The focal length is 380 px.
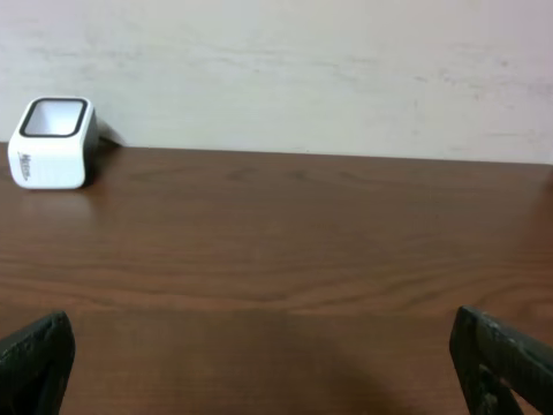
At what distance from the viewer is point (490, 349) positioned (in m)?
0.079

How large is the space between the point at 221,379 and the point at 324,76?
447 mm

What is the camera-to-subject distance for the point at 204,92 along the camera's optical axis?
55.7cm

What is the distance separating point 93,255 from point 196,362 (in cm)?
16.5

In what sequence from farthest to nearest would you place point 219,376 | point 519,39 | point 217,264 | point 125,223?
point 519,39 → point 125,223 → point 217,264 → point 219,376

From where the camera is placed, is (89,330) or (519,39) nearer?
(89,330)

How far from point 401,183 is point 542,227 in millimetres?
178

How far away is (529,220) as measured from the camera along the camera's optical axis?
1.633ft

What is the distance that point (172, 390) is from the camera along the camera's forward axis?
25.2 cm

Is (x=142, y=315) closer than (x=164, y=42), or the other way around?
(x=142, y=315)

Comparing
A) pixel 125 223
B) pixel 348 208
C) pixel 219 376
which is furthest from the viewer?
pixel 348 208

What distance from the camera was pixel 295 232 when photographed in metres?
0.428

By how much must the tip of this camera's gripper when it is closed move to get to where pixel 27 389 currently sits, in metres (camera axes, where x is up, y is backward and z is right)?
(-0.007, 0.013, -0.051)

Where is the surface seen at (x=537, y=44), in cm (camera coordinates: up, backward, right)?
(23.7, -55.9, 37.9)

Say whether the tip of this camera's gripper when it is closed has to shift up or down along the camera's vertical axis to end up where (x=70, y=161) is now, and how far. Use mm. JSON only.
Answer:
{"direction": "up", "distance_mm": 90}

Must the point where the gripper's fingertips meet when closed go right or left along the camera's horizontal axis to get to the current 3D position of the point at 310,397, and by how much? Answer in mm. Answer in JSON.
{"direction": "right", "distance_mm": 29}

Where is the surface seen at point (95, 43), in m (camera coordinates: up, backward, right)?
(0.232, -0.510, -0.256)

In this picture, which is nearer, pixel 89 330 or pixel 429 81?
pixel 89 330

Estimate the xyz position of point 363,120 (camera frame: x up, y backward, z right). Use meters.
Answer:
(0.138, -0.599, 0.137)

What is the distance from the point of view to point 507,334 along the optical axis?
0.076m

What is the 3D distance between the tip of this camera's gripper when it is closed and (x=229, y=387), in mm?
189

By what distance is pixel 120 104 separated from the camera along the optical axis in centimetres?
55.6

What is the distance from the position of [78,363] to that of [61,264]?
0.120 m

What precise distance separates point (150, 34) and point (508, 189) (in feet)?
1.864

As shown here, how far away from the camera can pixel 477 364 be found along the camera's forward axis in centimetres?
8.4

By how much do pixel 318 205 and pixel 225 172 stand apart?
0.483ft

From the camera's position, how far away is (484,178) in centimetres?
59.9
